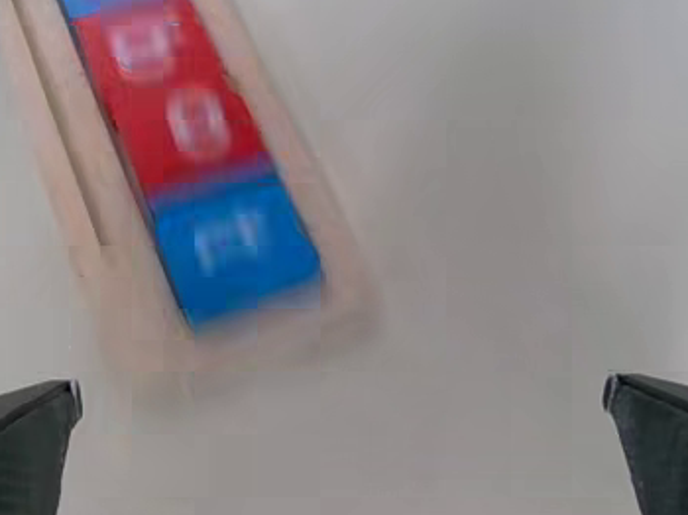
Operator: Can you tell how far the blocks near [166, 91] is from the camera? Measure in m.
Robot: approx. 0.206 m
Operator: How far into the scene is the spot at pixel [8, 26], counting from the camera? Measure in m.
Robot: approx. 0.224 m
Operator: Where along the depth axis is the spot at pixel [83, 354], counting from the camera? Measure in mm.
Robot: approx. 170 mm
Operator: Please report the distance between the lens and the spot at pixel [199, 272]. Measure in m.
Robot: approx. 0.180 m
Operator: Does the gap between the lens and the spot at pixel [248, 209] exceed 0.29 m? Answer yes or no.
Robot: no
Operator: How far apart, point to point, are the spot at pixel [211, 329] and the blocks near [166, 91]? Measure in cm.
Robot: approx. 7.0 cm
